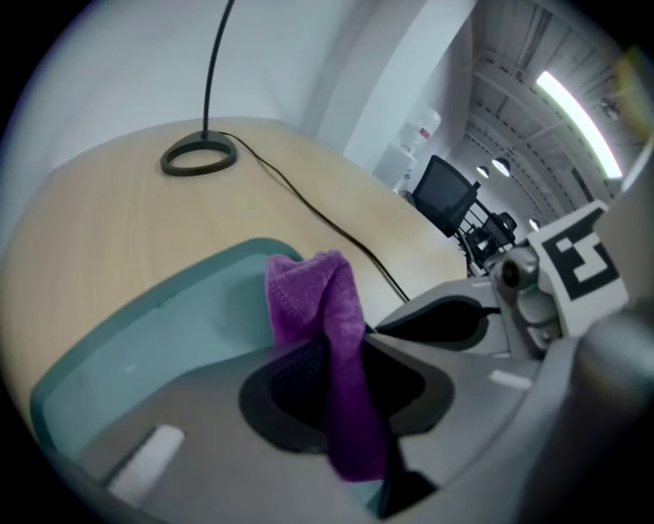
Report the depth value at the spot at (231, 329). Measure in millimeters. 98 millimeters
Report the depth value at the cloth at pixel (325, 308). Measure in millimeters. 111 millimeters
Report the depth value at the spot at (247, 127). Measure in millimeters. 366 millimeters
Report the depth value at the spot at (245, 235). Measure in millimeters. 154 millimeters
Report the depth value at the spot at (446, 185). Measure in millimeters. 796 millimeters
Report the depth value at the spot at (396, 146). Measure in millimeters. 1090 millimeters
